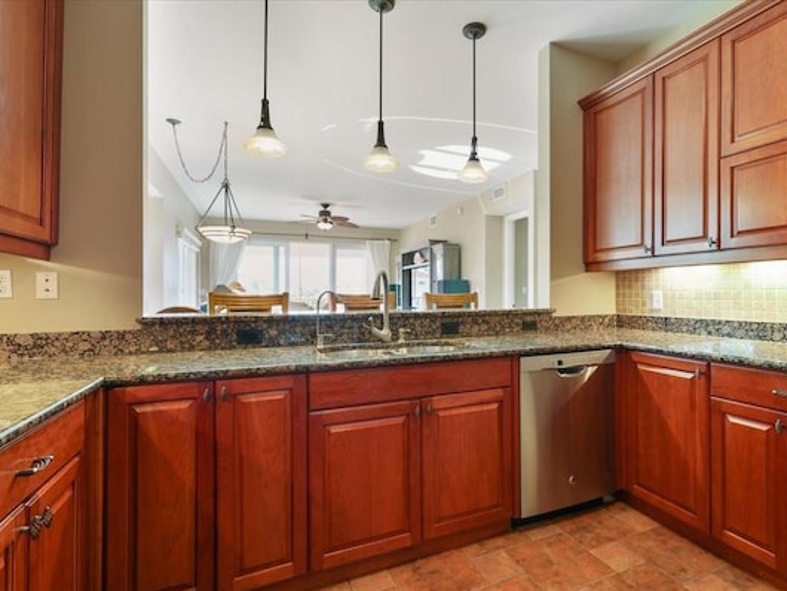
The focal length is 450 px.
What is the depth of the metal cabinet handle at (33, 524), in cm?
106.6
